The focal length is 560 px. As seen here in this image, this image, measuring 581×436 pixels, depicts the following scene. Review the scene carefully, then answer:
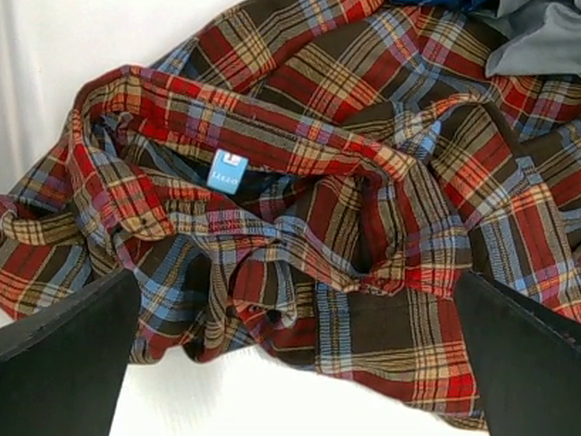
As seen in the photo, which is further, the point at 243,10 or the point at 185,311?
the point at 243,10

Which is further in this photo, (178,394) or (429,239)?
(178,394)

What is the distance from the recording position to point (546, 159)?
43.3 centimetres

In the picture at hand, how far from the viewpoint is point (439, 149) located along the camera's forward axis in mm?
402

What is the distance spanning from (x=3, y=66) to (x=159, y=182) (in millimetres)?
193

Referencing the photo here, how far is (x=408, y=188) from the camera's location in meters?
0.360

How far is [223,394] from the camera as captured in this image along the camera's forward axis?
0.382 meters

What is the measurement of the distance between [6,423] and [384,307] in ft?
0.983

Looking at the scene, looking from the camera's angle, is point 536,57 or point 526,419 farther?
point 536,57

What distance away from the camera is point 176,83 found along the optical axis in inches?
13.62

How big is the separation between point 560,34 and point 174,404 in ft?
1.317

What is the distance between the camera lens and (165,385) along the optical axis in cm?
37.6

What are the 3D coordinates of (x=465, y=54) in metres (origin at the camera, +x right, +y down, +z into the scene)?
(0.149, -0.139, 0.466)

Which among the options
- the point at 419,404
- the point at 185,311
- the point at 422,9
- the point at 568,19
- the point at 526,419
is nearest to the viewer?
the point at 526,419

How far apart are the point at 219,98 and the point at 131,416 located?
21.5 cm

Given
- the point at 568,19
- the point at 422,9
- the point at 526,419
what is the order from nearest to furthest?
the point at 526,419 < the point at 568,19 < the point at 422,9

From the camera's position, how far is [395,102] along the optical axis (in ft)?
1.282

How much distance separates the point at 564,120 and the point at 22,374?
0.471 metres

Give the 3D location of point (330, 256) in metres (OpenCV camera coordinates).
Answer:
(0.025, 0.024, 0.349)

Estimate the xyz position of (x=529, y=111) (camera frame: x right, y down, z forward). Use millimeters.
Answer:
(206, -92, 470)

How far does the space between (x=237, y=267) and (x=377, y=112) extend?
160 millimetres

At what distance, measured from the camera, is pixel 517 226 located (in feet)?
1.228

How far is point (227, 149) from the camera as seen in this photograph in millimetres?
354
